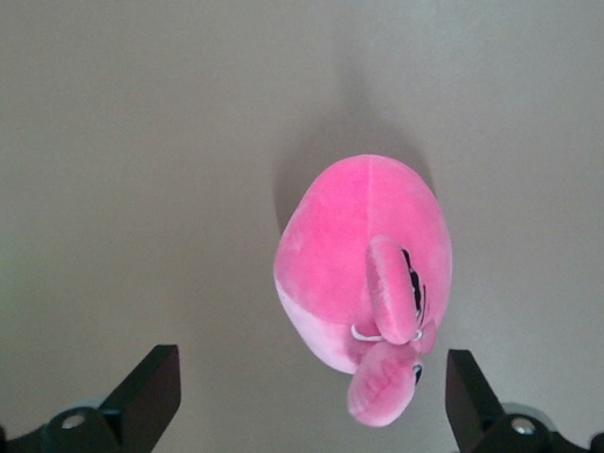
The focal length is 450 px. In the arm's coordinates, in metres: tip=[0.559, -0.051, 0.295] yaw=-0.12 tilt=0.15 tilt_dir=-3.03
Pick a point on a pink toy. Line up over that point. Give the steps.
Pink toy: at (363, 264)
Going straight down, the gripper lands at: (355, 279)
Error right in the picture ~ 0.006 m
Error up in the picture ~ 0.010 m
Picture right, in the arm's axes = (cos(yaw), sin(yaw)) = (cos(-0.12), sin(-0.12)) = (0.993, -0.120)
Picture up, in the arm's axes = (-sin(yaw), cos(yaw)) = (0.120, 0.993)
Move = error right * picture right + error up * picture up = 0.006 * (0.993, -0.120) + 0.010 * (0.120, 0.993) = (0.007, 0.009) m
New position = tip + move = (0.559, -0.051) + (0.007, 0.009) = (0.566, -0.042) m
Distance to move = sqrt(0.007**2 + 0.009**2) = 0.011 m
Lined up to begin with (within 0.02 m)? 0.011 < 0.02, so yes
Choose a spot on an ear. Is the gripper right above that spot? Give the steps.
Ear: at (389, 281)
Going straight down, the gripper lands at: (355, 279)
Error right in the picture ~ 0.023 m
Error up in the picture ~ 0.007 m
Picture right, in the arm's axes = (cos(yaw), sin(yaw)) = (cos(-0.12), sin(-0.12)) = (0.993, -0.120)
Picture up, in the arm's axes = (-sin(yaw), cos(yaw)) = (0.120, 0.993)
Move = error right * picture right + error up * picture up = 0.023 * (0.993, -0.120) + 0.007 * (0.120, 0.993) = (0.024, 0.004) m
New position = tip + move = (0.559, -0.051) + (0.024, 0.004) = (0.583, -0.047) m
Distance to move = sqrt(0.024**2 + 0.004**2) = 0.024 m
Lined up (within 0.02 m)? 0.024 >= 0.02, so no
